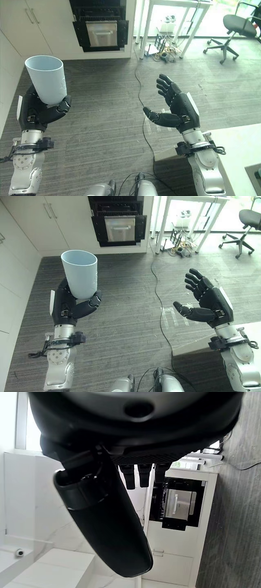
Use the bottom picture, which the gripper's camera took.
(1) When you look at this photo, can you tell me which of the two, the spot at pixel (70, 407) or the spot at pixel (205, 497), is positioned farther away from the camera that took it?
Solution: the spot at pixel (205, 497)
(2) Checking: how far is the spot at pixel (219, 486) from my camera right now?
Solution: roughly 1.32 m
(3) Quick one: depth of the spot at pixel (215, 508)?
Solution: roughly 1.34 m
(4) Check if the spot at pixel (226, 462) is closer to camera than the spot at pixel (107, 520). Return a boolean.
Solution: false
